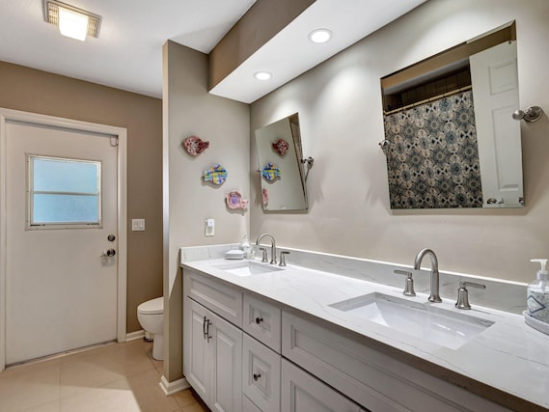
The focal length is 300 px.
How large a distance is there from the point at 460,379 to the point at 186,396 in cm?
194

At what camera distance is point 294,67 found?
196 centimetres

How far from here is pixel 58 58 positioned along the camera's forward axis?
2.36 meters

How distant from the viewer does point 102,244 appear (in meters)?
2.82

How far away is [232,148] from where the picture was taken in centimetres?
247

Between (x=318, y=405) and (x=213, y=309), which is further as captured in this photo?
(x=213, y=309)

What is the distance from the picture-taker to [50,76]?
8.52 ft

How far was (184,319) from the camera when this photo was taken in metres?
2.12

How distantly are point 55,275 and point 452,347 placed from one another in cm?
297

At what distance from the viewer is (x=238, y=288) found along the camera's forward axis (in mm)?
1480

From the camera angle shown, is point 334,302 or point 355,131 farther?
point 355,131

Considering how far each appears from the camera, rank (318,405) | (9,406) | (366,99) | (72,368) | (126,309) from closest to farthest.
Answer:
(318,405), (366,99), (9,406), (72,368), (126,309)

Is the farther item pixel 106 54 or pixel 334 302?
pixel 106 54

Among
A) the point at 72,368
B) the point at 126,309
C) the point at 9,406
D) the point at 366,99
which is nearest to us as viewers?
the point at 366,99

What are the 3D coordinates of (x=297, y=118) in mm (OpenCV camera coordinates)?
(163, -611, 2068)

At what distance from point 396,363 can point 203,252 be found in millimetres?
1675

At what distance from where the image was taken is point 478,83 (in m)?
1.15

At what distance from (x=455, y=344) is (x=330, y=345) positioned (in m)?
0.45

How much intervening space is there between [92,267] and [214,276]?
5.67 feet

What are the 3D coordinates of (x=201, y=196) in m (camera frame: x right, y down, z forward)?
(-0.55, -0.07, 2.26)

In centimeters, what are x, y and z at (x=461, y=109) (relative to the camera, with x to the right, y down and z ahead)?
(77, -40, 120)

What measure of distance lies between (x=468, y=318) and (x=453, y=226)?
39cm

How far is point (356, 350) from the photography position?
35.5 inches
